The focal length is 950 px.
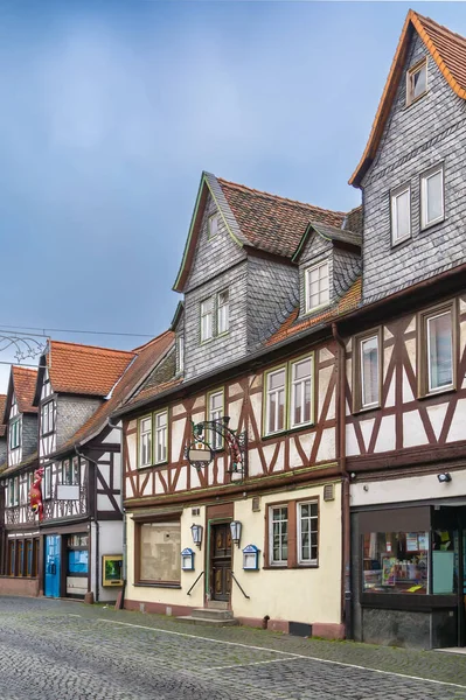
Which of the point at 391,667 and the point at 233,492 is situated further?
the point at 233,492

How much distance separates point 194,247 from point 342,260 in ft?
21.0

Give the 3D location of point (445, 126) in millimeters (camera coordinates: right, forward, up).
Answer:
(3917, 17594, 4121)

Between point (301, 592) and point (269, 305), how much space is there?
750 cm

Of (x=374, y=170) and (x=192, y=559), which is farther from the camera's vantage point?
(x=192, y=559)

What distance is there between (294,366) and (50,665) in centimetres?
910

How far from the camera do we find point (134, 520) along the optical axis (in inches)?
1151

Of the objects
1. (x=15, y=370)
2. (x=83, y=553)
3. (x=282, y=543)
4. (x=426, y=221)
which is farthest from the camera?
(x=15, y=370)

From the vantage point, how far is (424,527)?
1670 centimetres

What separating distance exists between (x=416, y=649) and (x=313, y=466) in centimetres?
491

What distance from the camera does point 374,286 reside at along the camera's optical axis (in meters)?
19.1

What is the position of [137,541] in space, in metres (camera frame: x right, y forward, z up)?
(-2.93, 29.22, -5.88)

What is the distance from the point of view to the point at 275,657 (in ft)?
52.3

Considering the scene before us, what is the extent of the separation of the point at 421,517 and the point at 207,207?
1259 centimetres

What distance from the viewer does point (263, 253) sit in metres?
24.3

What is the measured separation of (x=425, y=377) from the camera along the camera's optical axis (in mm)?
17016

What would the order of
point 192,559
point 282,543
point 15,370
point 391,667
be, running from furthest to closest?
point 15,370 → point 192,559 → point 282,543 → point 391,667

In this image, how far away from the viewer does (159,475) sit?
27.9 m

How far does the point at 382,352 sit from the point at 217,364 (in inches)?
294

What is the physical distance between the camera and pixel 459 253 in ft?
54.7

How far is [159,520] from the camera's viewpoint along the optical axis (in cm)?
2798

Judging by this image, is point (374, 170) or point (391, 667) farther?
point (374, 170)

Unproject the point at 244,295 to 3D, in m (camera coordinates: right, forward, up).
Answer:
(0.29, 24.11, 1.37)
